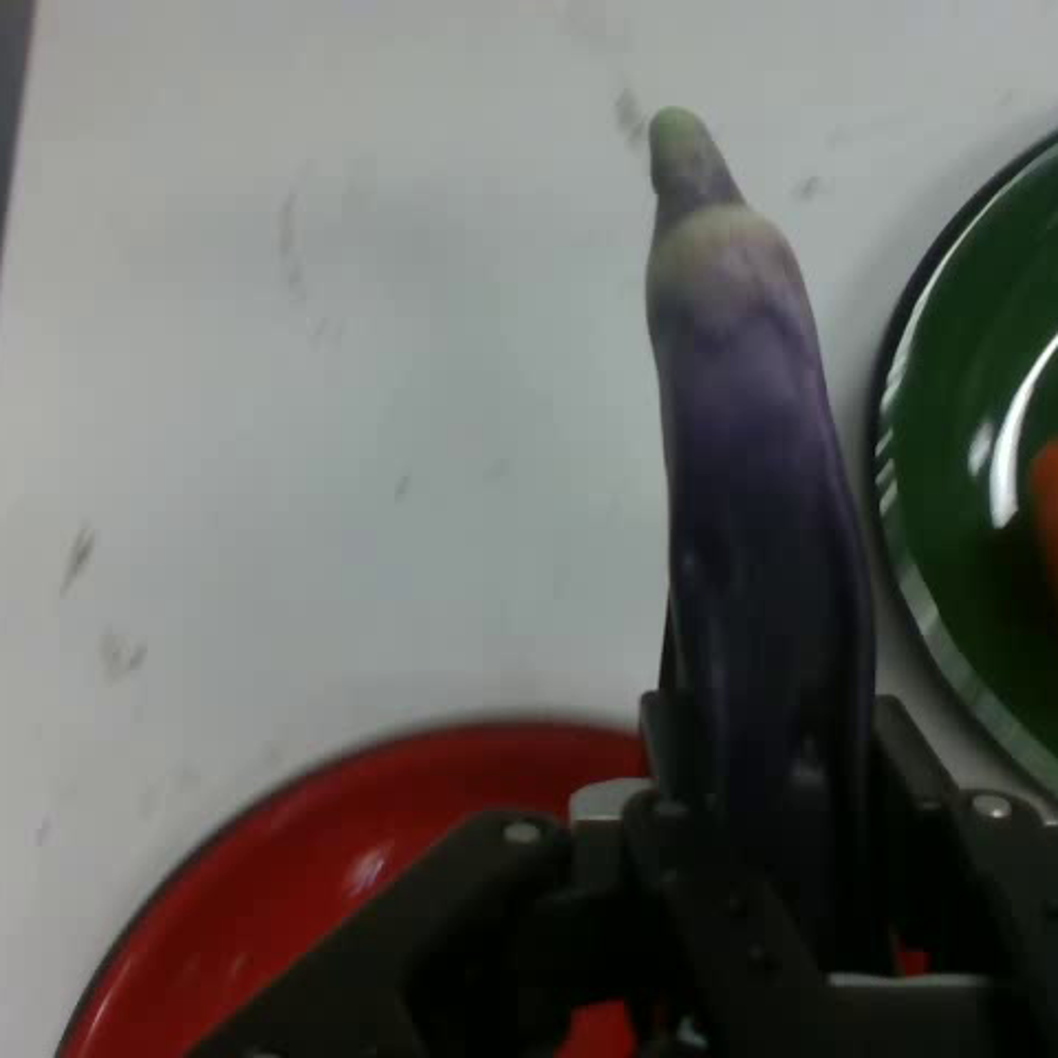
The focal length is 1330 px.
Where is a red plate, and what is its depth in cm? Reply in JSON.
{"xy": [285, 871], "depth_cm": 34.1}
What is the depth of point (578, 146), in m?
0.410
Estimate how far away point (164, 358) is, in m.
0.415
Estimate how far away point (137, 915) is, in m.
0.357
